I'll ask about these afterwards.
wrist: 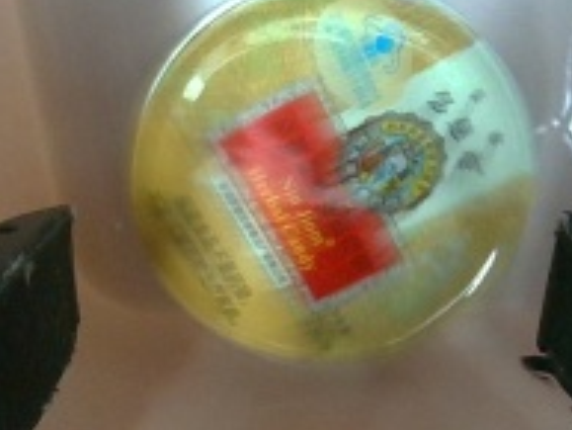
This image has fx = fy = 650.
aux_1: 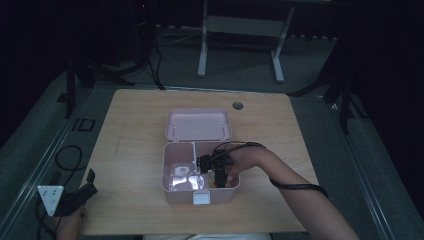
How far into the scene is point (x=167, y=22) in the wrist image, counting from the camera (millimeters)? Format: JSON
{"answer_mm": 127}

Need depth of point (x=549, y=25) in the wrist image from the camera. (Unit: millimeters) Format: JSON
{"answer_mm": 125}

